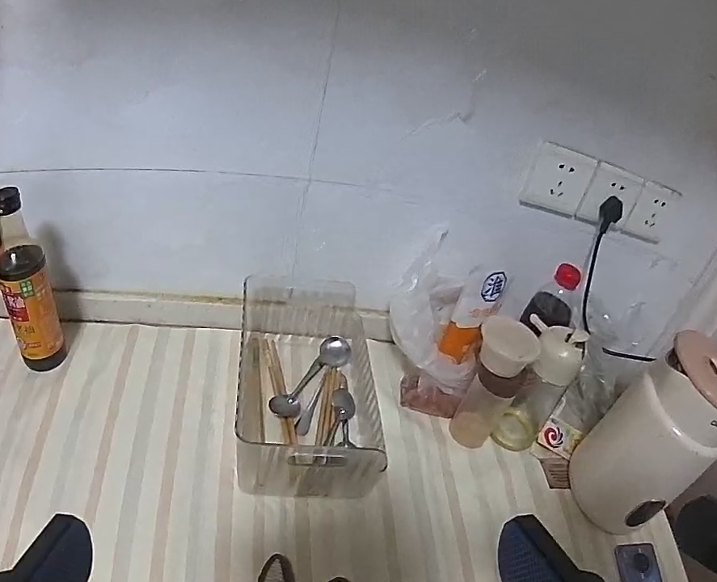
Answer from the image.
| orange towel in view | no |
| estimated 3D distance, the spot at column 11, row 344 to the counter at column 142, row 439 | 0.263 m |
| point-to-point distance the spot at column 441, row 343–the spot at column 462, row 356 | 0.037 m |
